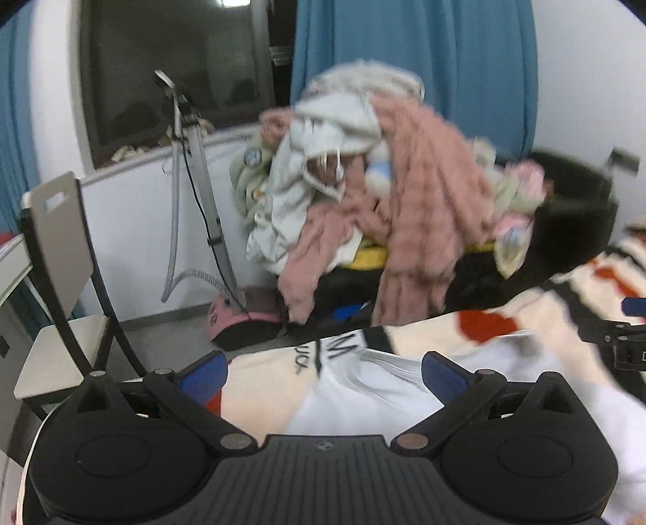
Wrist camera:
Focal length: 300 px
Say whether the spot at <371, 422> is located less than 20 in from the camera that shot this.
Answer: yes
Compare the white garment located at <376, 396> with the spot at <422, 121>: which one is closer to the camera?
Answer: the white garment located at <376, 396>
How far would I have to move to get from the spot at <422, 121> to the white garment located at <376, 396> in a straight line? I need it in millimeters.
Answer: 693 mm
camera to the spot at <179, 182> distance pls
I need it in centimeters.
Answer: 97.0 cm
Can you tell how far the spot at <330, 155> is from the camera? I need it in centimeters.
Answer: 71.9 cm
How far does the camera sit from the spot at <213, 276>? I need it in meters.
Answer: 1.231 m
